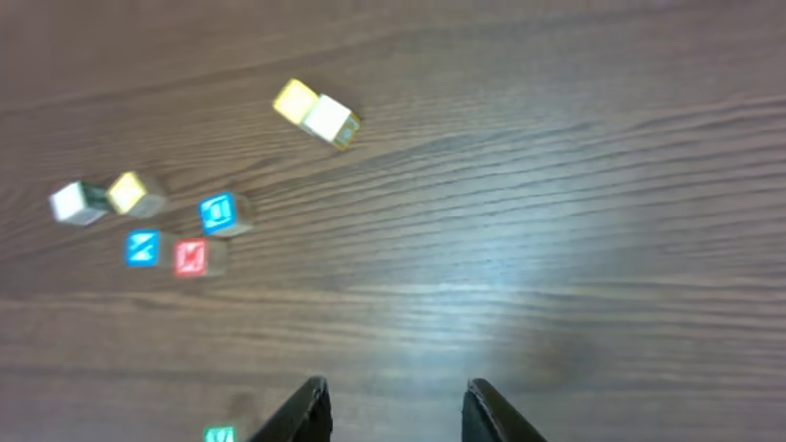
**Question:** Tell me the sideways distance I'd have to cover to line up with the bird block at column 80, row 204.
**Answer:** 30.2 cm left.

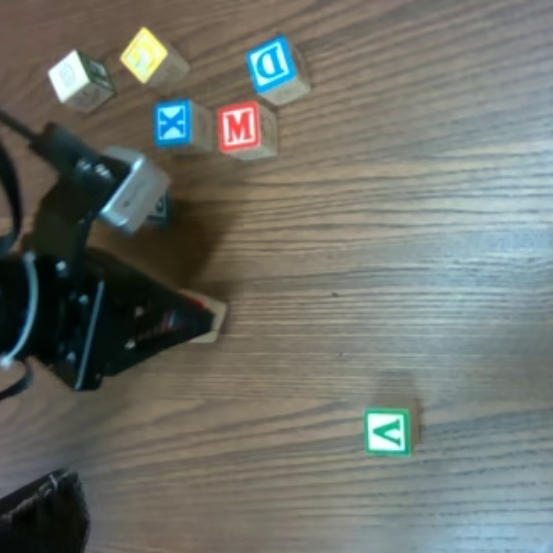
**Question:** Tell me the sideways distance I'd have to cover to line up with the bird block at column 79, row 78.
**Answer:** 20.2 cm left.

